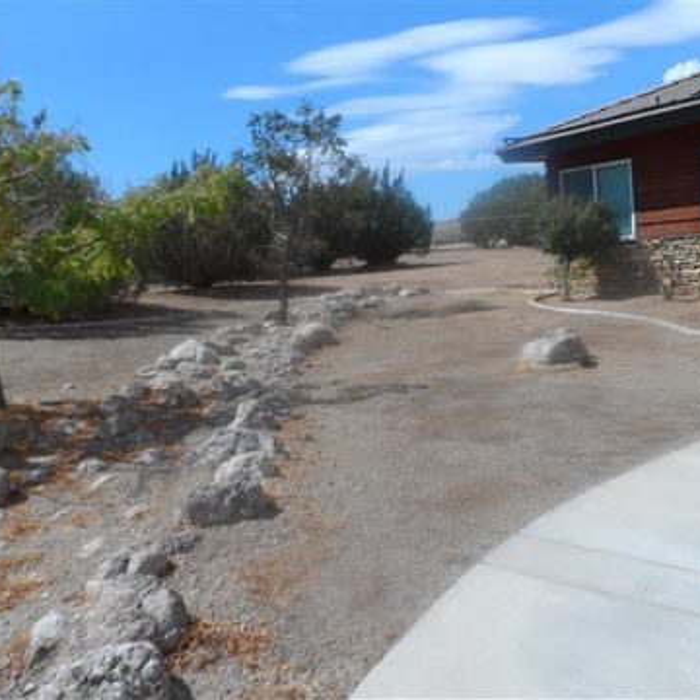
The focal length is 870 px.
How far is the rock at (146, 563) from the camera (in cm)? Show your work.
Edge pixels: (128, 559), (172, 565)
Actual size ≈ 23.3 cm
Size in pixels = √((172 − 128)² + (565 − 559)²) = 44 px
Depth = focal length × actual size ÷ size in pixels = 870 × 23.3 ÷ 44 = 460.7 cm
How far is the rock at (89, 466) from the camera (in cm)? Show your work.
Edge pixels: (75, 471), (106, 462)
Actual size ≈ 26.6 cm
Size in pixels = √((106 − 75)² + (471 − 462)²) = 32 px
Depth = focal length × actual size ÷ size in pixels = 870 × 26.6 ÷ 32 = 723.2 cm
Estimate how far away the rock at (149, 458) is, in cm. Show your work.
Edge pixels: (133, 460), (165, 455)
Actual size ≈ 27.6 cm
Size in pixels = √((165 − 133)² + (460 − 455)²) = 32 px
Depth = focal length × actual size ÷ size in pixels = 870 × 27.6 ÷ 32 = 750.4 cm
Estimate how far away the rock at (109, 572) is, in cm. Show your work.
Edge pixels: (87, 581), (131, 557)
Actual size ≈ 26.7 cm
Size in pixels = √((131 − 87)² + (581 − 557)²) = 50 px
Depth = focal length × actual size ÷ size in pixels = 870 × 26.7 ÷ 50 = 464.6 cm
